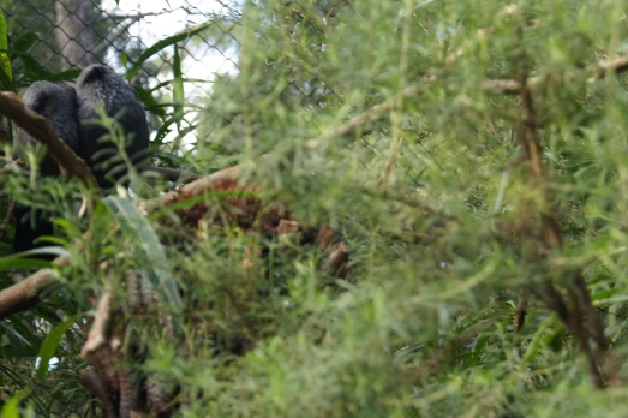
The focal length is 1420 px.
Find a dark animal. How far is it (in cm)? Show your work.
Location: (84, 135)
Edges: (19, 250), (118, 75)
Span in pixels = √((118 - 19)² + (250 - 75)²) = 201 px
True span ≈ 44.0 cm
Distance from the camera = focal length · true span / span in pixels = 1420 · 44.0 / 201 = 310.8 cm
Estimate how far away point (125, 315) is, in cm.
176.6
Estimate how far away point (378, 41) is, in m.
1.638
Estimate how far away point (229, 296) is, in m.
1.728
